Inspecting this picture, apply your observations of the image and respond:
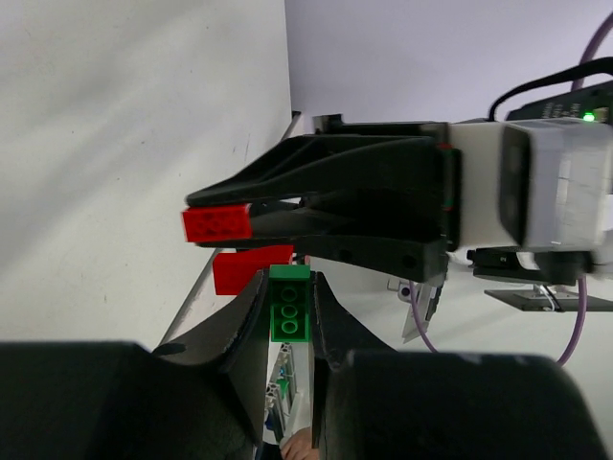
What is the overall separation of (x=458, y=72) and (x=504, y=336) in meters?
0.784

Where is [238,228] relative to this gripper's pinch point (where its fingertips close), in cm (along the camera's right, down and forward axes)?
(-2.8, -2.0, 3.8)

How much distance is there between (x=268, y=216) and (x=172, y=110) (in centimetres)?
22.9

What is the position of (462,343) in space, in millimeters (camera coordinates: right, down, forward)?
(483, 342, 1146)

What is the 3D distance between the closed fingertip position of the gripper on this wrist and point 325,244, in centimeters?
4.3

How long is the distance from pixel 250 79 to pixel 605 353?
1.190 metres

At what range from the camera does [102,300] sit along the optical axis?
0.305 m

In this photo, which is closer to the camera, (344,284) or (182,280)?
(182,280)

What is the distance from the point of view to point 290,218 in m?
0.193

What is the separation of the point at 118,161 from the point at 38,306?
122 millimetres

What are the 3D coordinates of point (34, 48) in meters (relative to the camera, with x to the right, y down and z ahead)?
(-0.160, -0.109, 0.220)

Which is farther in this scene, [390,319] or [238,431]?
[390,319]

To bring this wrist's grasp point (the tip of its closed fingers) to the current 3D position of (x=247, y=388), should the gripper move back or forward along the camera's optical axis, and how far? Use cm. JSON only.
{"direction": "back", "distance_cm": 7.2}

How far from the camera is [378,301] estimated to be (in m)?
1.220

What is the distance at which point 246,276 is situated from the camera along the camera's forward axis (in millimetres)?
154

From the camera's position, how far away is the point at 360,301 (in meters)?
1.248

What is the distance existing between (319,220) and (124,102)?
8.28 inches

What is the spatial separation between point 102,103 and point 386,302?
3.512 feet

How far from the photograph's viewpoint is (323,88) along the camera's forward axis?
2.475ft

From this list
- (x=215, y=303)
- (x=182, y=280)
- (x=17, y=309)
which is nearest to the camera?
(x=17, y=309)

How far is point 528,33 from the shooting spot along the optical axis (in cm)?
59.7

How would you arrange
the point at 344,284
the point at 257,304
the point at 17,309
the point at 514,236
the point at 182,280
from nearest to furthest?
the point at 257,304 → the point at 514,236 → the point at 17,309 → the point at 182,280 → the point at 344,284

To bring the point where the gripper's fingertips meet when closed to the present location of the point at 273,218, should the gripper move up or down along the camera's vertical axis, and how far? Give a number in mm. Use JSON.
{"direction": "up", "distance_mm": 25}

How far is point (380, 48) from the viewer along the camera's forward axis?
673 millimetres

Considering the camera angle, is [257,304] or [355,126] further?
[355,126]

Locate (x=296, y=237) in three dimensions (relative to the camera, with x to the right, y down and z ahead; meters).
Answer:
(-0.004, 0.002, 0.188)

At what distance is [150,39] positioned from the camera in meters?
0.316
